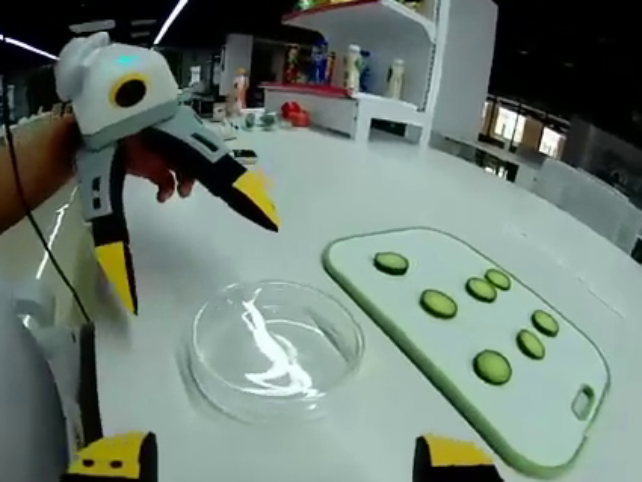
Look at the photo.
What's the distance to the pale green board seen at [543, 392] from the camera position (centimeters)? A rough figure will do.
Approximately 17cm
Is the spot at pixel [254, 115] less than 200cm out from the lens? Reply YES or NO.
YES
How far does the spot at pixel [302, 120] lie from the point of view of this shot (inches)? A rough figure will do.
Approximately 42in
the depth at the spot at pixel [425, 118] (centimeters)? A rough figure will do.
Approximately 114cm
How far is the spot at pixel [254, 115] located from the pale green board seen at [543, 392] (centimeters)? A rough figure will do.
Approximately 110cm
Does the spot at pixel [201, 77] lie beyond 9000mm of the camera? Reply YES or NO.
NO
